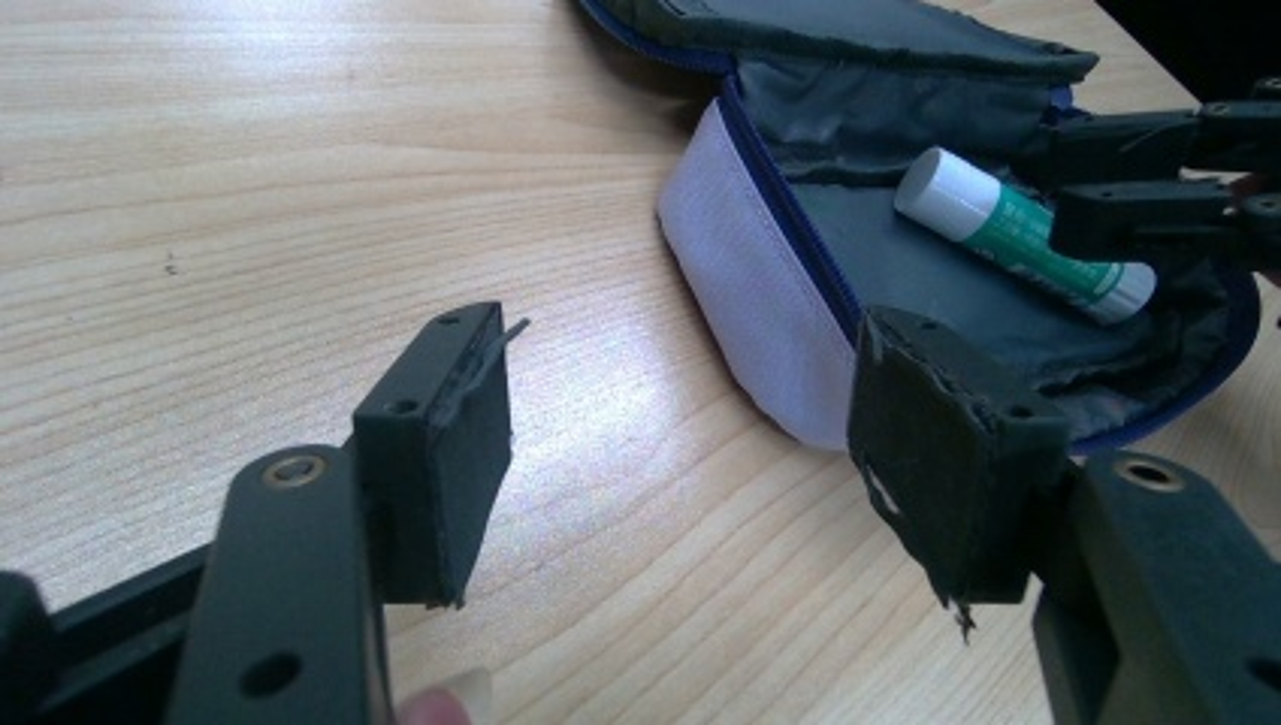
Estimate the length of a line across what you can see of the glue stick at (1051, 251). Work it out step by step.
Physical size ≈ 9.9 cm
Endpoints: (906, 172), (1145, 302)
Size in the image = √((1145 − 906)² + (302 − 172)²) = 272 px
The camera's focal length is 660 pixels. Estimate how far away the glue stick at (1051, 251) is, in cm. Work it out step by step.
Distance = focal length × physical size ÷ size in the image = 660 × 9.9 ÷ 272 = 24.0 cm
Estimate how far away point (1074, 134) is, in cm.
22.4
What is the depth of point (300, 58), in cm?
18.4
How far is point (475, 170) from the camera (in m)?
0.19
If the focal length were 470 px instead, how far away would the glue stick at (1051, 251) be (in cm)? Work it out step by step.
Distance = focal length × physical size ÷ size in the image = 470 × 9.9 ÷ 272 = 17.1 cm
